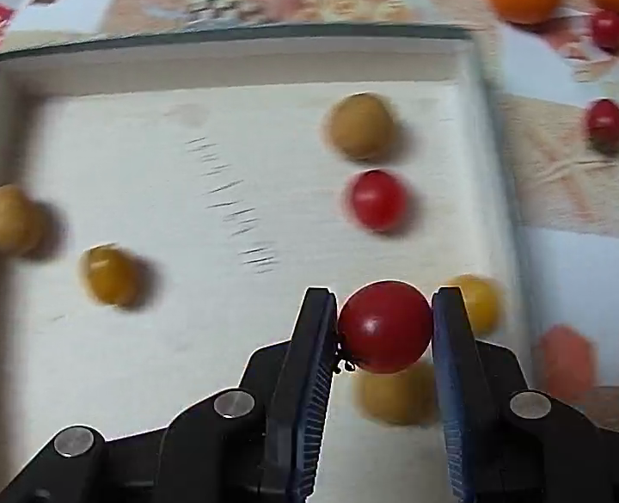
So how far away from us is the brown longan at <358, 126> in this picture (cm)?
19.2 cm from the camera.
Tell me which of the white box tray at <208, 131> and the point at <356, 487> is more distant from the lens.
That would be the white box tray at <208, 131>.
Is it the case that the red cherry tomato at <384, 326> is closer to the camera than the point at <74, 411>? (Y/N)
Y
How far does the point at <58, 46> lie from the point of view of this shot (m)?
Somewhere near 0.194 m.
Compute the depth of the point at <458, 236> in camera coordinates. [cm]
20.3 cm.
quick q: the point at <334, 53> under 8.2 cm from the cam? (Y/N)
N
